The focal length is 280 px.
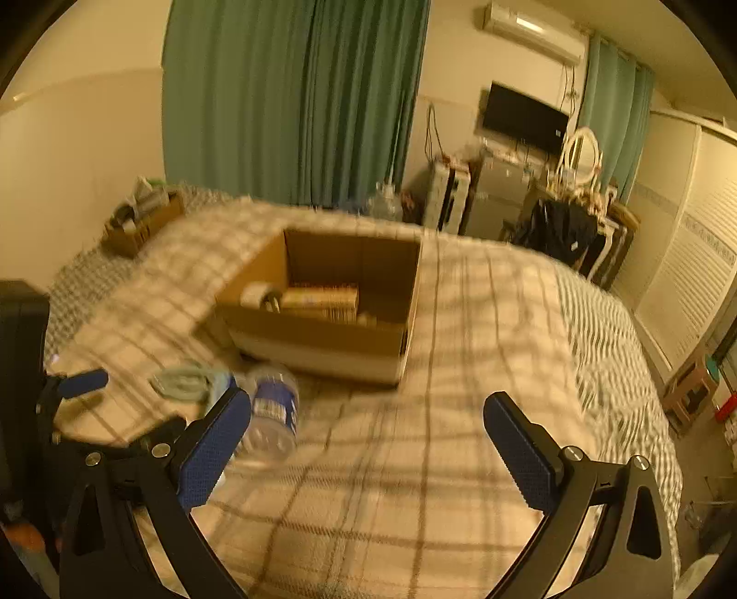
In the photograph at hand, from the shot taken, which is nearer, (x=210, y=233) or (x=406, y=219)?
(x=210, y=233)

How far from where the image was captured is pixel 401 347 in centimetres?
27.8

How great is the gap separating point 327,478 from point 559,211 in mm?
1531

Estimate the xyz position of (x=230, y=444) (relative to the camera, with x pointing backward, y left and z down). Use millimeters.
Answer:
(-82, 48, 47)

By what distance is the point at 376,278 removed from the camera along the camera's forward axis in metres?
0.45

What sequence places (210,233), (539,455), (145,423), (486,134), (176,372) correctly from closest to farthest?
1. (539,455)
2. (145,423)
3. (176,372)
4. (210,233)
5. (486,134)

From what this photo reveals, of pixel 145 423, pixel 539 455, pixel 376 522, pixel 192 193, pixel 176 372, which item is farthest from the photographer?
pixel 192 193

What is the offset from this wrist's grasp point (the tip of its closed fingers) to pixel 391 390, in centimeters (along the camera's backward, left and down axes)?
(-19.3, -2.6, 5.9)

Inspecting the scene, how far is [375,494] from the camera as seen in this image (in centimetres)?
16.8

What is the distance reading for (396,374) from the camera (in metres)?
0.31

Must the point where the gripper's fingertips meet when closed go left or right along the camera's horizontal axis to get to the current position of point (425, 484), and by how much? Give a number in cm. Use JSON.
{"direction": "right", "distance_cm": 3.9}

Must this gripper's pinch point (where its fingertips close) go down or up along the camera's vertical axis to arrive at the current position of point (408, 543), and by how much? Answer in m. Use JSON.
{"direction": "down", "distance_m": 0.106}

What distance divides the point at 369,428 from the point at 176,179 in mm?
1227

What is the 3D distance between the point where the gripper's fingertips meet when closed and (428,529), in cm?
10.7

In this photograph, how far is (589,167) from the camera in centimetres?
168.7

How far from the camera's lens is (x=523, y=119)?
5.396 feet

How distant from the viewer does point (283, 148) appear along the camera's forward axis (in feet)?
6.10

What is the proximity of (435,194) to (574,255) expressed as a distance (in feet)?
3.47

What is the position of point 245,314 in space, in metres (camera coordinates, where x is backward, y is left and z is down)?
(-0.288, 0.133, 0.005)

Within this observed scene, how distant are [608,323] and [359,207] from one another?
200.1cm

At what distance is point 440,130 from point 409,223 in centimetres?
84.5

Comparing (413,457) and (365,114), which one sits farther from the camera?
(365,114)

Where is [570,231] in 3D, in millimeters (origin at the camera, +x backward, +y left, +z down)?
(-1129, -1023, -389)

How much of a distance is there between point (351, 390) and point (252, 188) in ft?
5.57

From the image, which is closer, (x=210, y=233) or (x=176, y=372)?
(x=176, y=372)

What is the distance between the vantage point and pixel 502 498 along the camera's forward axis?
14.9cm

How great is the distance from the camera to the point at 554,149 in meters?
1.73
